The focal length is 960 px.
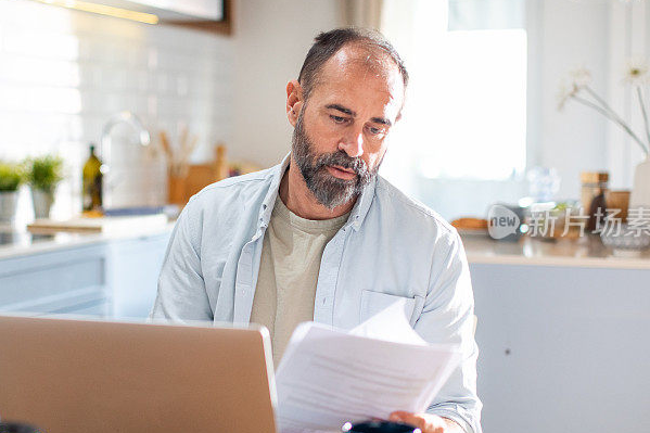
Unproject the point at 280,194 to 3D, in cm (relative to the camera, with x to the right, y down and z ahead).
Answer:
(-9, -4, 194)

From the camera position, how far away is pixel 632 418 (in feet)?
9.76

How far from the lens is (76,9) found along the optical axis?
4.25 metres

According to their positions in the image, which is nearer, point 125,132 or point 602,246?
point 602,246

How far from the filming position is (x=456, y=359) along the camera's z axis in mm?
1114

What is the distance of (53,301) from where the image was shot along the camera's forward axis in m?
3.24

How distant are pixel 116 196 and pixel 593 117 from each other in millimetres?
2554

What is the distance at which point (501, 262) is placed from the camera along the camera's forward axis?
9.90 ft

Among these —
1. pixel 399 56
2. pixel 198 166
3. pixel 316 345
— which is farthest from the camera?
pixel 198 166

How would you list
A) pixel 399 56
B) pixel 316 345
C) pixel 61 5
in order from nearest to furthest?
1. pixel 316 345
2. pixel 399 56
3. pixel 61 5

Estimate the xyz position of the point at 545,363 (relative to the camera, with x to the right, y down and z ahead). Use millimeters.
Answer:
(687, 457, 3025)

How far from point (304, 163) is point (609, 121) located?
3.71 metres

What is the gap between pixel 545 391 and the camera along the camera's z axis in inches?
119

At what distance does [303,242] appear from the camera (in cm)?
184

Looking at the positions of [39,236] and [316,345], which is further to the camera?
[39,236]

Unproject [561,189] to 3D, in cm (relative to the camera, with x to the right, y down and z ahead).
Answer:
(130, -15, 533)

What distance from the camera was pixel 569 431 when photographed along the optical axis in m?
3.01

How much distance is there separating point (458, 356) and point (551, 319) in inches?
78.1

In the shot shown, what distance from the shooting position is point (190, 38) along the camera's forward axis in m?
5.37

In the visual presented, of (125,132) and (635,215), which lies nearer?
(635,215)

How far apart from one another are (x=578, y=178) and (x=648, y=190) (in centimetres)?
206

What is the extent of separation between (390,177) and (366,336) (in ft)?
14.8

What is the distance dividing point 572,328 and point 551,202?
0.65 meters
